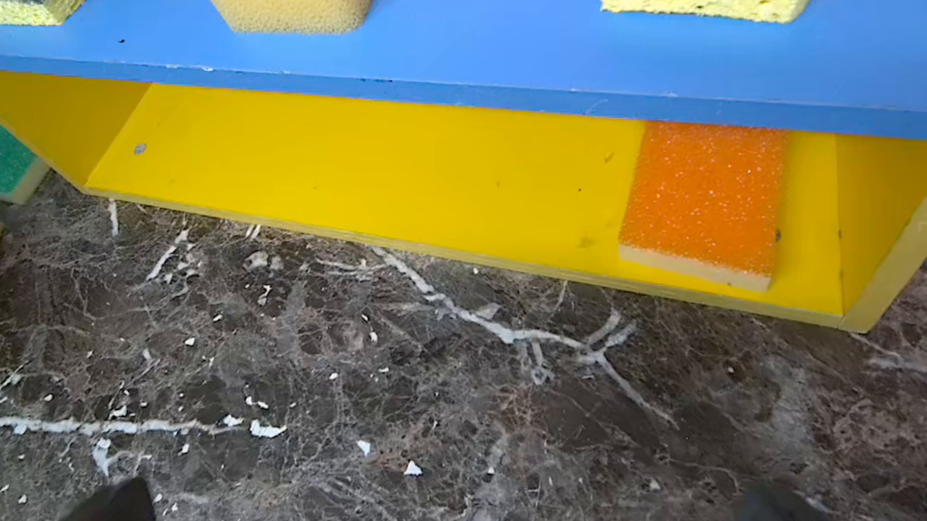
Operator: If the left and right halves of the photo were swapped, would the orange sponge @ x=707, y=202 end up in the left half?
Robot: yes
Operator: With pixel x growing to the right, is the gripper's x-coordinate smaller or larger than the orange sponge @ x=707, y=202's in the camera image?
Robot: smaller
